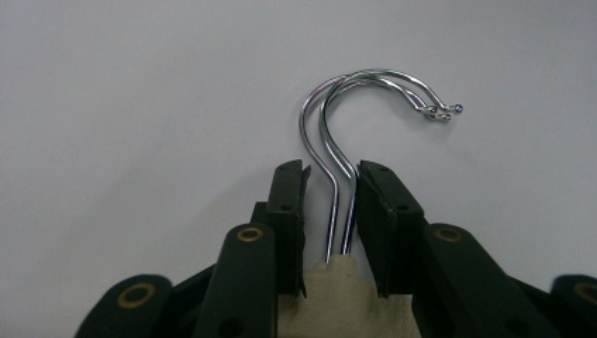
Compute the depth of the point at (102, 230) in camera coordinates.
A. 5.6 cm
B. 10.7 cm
B
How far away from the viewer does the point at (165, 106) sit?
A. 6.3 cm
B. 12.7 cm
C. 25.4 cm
B
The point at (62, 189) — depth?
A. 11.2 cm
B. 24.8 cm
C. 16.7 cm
A
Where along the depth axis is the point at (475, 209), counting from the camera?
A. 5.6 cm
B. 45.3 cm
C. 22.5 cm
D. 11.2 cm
D
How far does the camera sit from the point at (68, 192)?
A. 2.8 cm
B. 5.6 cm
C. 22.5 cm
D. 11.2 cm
D
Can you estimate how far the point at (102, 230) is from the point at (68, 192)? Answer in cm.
2.1 cm.
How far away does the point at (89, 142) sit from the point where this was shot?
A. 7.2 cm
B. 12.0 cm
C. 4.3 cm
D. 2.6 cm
B
